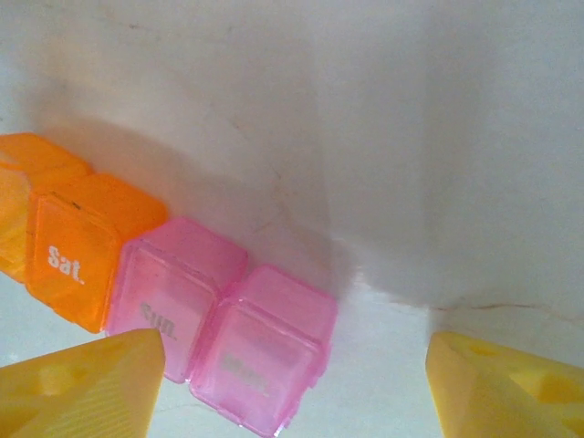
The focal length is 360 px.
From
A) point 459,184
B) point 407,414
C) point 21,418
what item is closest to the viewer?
point 21,418

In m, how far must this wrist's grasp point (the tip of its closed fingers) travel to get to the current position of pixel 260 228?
0.033

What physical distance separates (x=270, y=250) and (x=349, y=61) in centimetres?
5.3

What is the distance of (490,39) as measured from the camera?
70mm

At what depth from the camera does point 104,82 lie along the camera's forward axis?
0.099 m

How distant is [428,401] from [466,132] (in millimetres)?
76

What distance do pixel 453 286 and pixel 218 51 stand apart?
8.2 cm

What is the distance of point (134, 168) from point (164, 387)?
8.6cm

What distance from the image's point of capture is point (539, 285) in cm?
8.2

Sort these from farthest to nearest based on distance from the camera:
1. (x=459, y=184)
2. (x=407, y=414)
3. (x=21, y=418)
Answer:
(x=407, y=414) → (x=459, y=184) → (x=21, y=418)

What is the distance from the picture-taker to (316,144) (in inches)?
3.44

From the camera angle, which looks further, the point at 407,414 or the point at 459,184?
the point at 407,414

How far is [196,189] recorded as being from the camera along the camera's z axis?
10.2cm

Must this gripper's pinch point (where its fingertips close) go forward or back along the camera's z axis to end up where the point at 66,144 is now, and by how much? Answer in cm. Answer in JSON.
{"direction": "forward", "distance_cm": 1.7}

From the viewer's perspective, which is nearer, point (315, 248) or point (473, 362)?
point (473, 362)

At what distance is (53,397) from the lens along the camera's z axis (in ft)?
0.197

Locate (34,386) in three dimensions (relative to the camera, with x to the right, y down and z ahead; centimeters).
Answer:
(-4.9, 3.2, 6.9)

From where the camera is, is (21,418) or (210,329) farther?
(210,329)

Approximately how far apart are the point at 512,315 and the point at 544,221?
0.025 metres

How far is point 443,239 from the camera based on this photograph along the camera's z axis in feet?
0.281

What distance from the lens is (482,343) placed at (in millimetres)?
82

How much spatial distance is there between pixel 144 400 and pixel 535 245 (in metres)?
0.097

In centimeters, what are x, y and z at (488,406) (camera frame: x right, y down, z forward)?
(3.7, 3.5, 6.6)

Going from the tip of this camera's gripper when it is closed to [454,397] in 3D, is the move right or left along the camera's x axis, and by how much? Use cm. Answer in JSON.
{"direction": "right", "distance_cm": 3.5}

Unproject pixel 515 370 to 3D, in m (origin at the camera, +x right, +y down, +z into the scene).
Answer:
(0.044, 0.030, 0.070)

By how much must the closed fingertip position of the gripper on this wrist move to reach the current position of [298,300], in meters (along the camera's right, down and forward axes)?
(0.001, -0.012, 0.002)

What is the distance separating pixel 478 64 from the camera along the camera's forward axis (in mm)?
72
